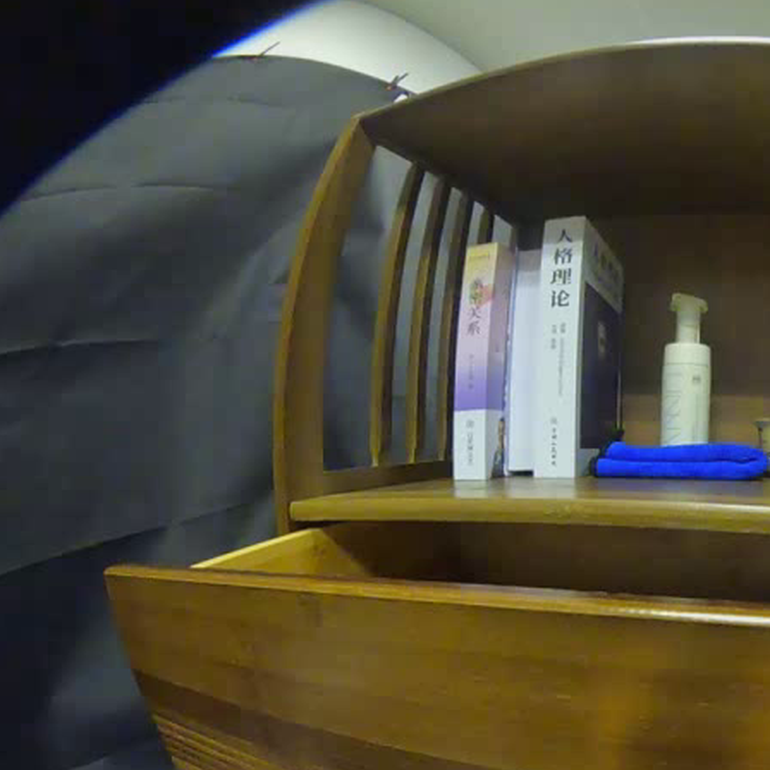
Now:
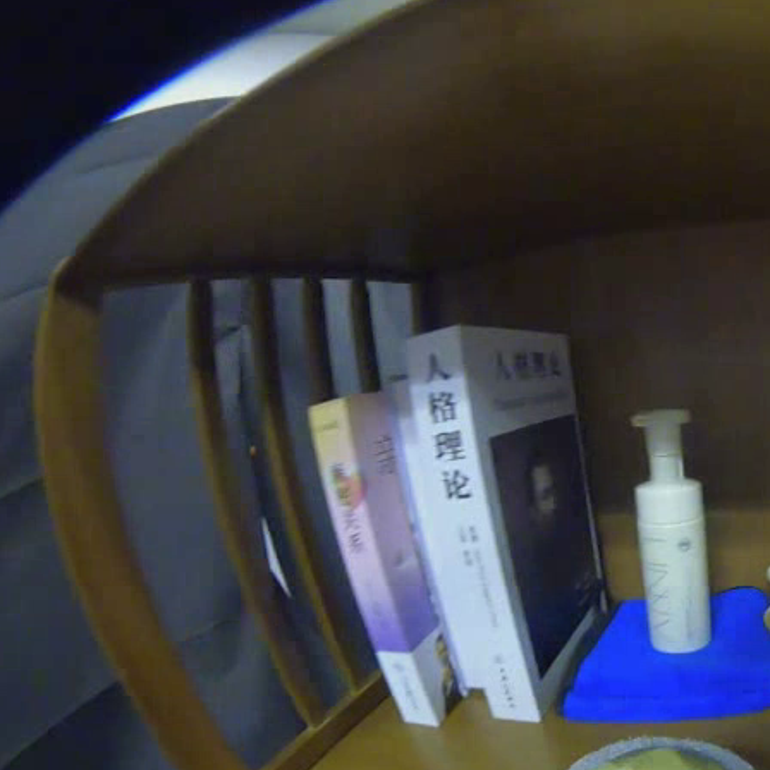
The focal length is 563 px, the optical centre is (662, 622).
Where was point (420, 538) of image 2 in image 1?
[510, 345]
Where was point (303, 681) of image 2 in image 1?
[382, 439]
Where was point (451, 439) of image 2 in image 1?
[563, 273]
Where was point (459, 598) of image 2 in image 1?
[535, 380]
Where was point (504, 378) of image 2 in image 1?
[597, 260]
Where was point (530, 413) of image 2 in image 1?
[603, 290]
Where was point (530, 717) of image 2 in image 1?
[566, 473]
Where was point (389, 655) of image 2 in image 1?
[465, 414]
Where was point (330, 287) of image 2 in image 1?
[476, 207]
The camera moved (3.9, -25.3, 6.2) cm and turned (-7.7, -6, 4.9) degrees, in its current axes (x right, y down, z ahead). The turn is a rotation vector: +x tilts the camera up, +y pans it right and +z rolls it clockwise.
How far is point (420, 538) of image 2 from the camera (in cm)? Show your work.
Same point in image 1: (510, 345)
Lens distortion: too large to triangulate
Depth ~ 31.6 cm
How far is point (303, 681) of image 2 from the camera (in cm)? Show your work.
Same point in image 1: (382, 439)
Lens distortion: too large to triangulate
Depth ~ 31.4 cm
